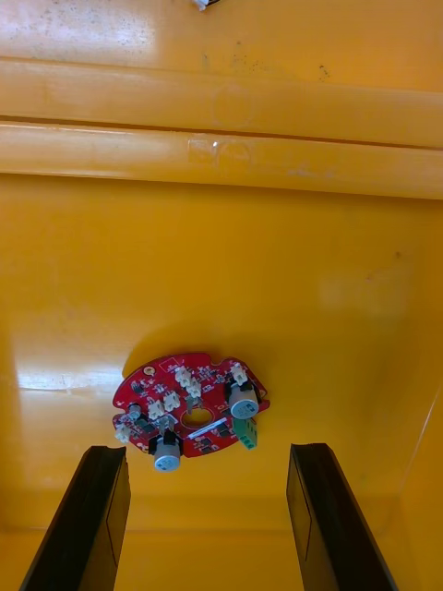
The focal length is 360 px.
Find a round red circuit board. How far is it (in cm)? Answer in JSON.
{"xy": [192, 406], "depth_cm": 21.6}
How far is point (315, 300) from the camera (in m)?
0.20
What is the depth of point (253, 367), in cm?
22.0
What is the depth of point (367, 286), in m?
0.20
